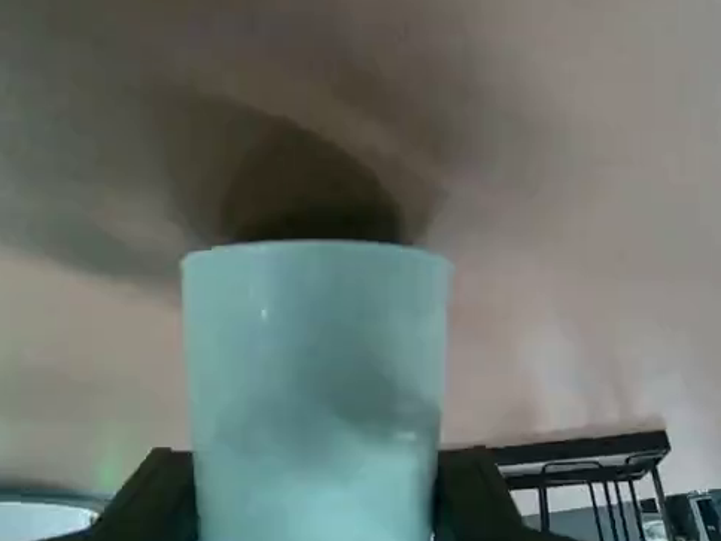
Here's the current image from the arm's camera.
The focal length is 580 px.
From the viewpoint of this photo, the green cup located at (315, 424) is 10.9 centimetres away.
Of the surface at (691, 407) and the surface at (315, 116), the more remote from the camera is the surface at (691, 407).
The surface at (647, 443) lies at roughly 39.3 centimetres from the camera.
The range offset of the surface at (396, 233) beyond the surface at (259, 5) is 6.4 centimetres.
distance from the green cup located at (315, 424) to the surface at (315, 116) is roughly 6.4 centimetres
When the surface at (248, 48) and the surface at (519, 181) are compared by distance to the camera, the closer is the surface at (248, 48).
